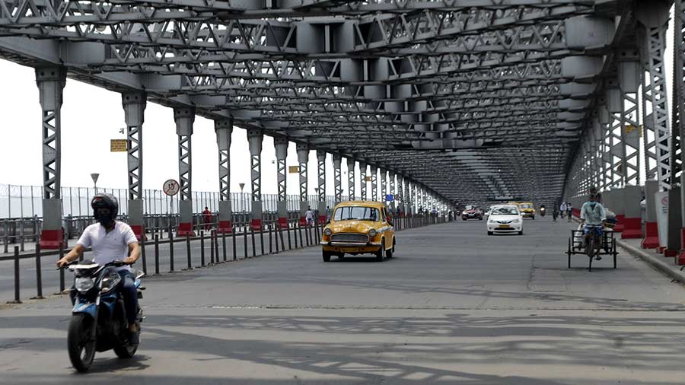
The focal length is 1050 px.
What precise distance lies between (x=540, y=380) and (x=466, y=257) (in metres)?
23.5

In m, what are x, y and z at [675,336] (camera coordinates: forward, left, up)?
(12.15, -3.86, -1.67)

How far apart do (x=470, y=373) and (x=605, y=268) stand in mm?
16890

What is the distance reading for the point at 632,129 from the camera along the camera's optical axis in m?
40.8

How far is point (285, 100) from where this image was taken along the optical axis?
193ft

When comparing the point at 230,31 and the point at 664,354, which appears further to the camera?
the point at 230,31

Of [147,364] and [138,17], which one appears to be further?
[138,17]

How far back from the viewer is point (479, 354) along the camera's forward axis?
1077 cm

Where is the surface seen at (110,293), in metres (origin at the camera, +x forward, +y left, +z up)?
(10.02, 2.22, -0.96)

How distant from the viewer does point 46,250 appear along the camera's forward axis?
131 ft

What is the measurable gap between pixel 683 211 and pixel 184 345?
15263mm

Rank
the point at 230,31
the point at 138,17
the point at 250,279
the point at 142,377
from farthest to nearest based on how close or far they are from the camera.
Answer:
1. the point at 230,31
2. the point at 138,17
3. the point at 250,279
4. the point at 142,377

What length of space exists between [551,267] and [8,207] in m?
35.7

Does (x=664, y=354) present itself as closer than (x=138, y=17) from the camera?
Yes

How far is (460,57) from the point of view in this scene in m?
42.3

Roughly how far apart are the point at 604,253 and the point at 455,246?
54.2 feet

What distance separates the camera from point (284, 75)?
4472 centimetres

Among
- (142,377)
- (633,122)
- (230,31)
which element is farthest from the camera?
(633,122)

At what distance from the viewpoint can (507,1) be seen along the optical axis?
2911 cm

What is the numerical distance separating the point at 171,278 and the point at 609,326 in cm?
1284

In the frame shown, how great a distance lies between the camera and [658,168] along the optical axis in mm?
29469

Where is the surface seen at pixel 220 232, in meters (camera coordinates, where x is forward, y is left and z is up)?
(62.03, 7.23, -2.36)

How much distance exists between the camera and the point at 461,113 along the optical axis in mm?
69438
